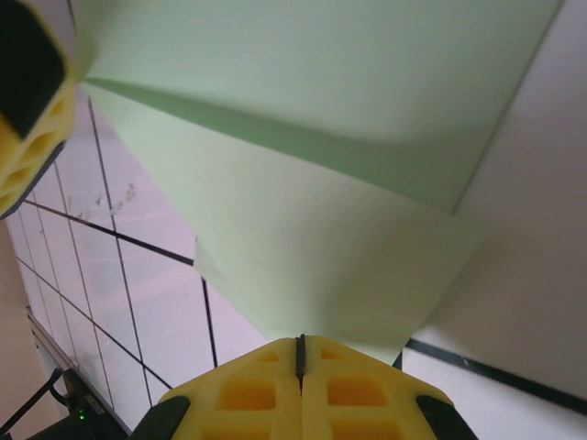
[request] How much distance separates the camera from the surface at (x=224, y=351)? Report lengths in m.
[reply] About 0.177m from the camera.
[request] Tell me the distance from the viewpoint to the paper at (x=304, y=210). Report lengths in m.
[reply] Its depth is about 0.119m.
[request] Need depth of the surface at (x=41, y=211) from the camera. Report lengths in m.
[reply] About 0.361m.
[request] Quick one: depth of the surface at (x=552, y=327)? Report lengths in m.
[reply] Its depth is about 0.077m.
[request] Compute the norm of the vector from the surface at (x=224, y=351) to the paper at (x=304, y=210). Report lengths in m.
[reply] About 0.097m, straight-line.
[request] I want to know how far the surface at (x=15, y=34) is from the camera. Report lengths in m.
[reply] About 0.074m from the camera.
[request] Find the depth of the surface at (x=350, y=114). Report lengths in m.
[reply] About 0.098m from the camera.
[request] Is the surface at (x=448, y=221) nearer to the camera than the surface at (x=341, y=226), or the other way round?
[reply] The nearer one is the surface at (x=448, y=221).
